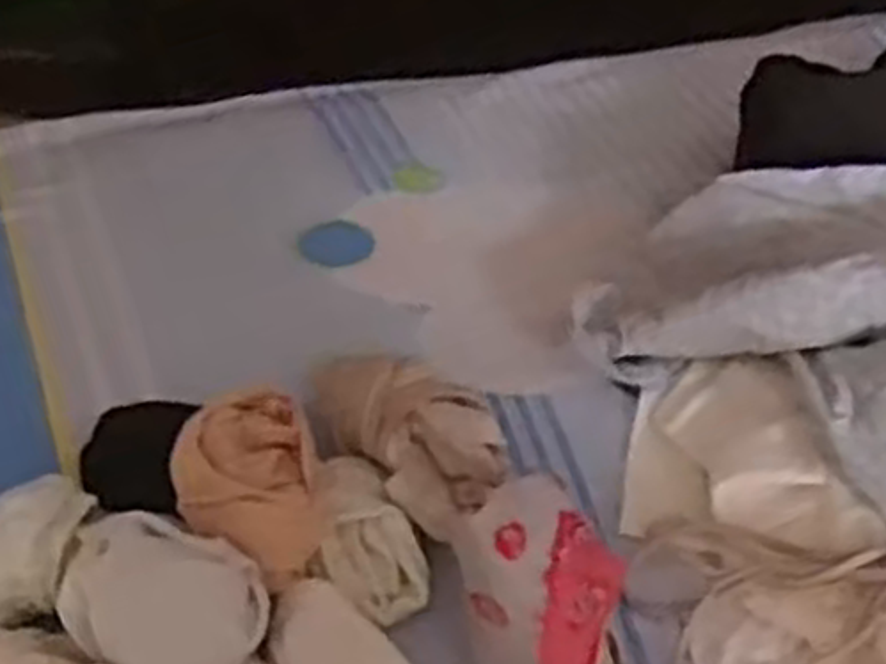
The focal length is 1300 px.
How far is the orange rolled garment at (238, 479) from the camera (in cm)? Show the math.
Edge pixels: (274, 390), (274, 593)
Real span ≈ 8.7 cm
Apparent span = 593 − 390 = 203 px
Depth = focal length × real span ÷ apparent span = 1300 × 8.7 ÷ 203 = 55.7 cm
